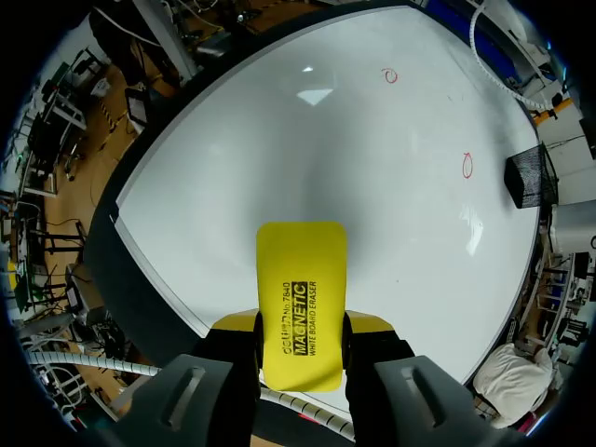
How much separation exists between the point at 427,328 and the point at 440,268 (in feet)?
0.232

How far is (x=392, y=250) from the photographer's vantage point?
173 mm

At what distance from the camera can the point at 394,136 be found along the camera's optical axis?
179 millimetres

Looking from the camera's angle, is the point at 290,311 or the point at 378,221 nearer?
the point at 290,311

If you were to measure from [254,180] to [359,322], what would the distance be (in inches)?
5.71

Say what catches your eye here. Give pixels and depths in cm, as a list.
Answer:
- whiteboard (307, 150): 17.5 cm

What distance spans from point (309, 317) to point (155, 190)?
0.670 feet

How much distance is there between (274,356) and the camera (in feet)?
0.281

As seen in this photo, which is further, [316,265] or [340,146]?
[340,146]

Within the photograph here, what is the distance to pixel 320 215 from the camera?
0.173m

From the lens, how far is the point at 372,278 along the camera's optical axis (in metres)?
0.171

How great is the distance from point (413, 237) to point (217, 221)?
0.625 ft

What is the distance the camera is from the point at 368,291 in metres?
0.170

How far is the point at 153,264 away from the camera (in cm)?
16.5

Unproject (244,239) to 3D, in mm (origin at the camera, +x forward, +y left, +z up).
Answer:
(170, 52, -11)

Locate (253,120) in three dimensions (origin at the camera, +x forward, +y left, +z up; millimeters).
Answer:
(176, 50, 110)

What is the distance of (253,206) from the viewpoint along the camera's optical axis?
0.563 feet
